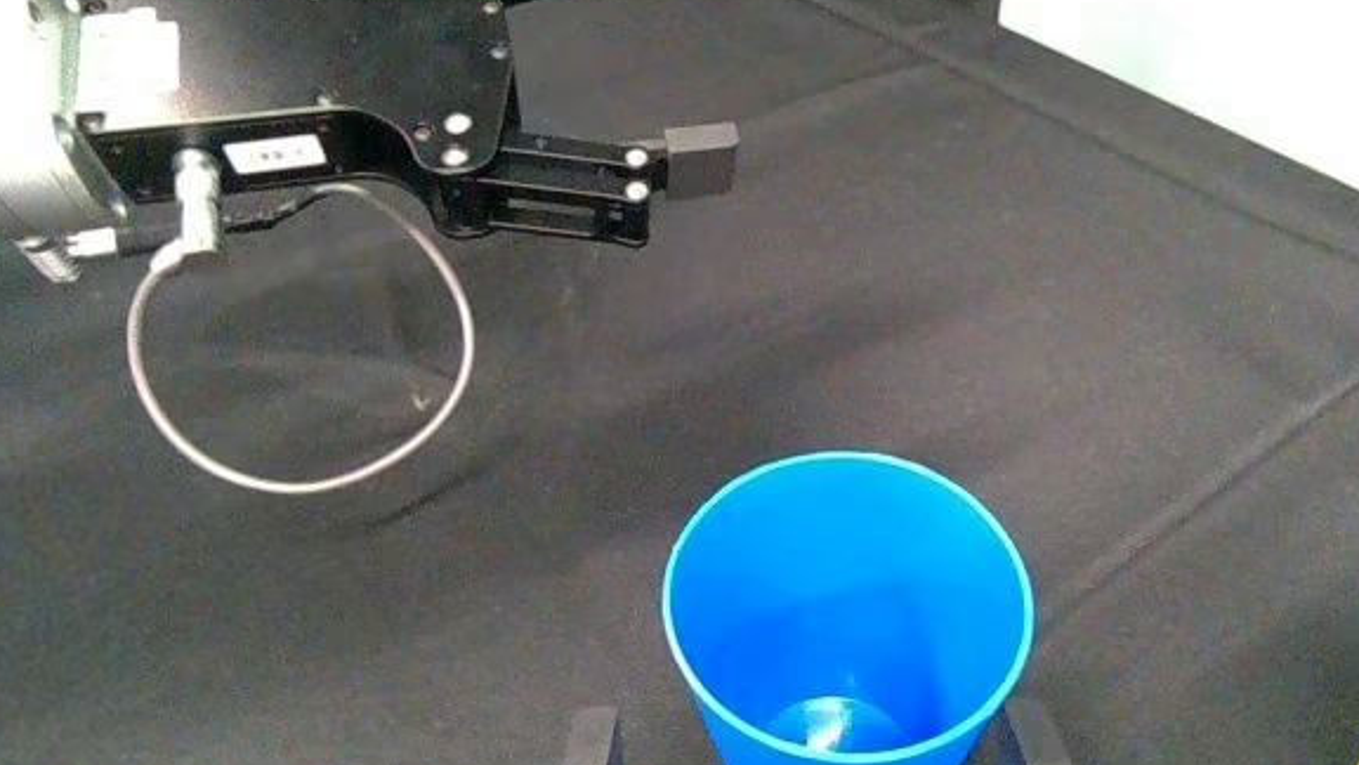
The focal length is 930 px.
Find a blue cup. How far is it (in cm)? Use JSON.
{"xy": [848, 605], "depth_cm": 21.1}
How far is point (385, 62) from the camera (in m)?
0.22
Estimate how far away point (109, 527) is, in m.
0.29
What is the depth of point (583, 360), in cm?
33.2
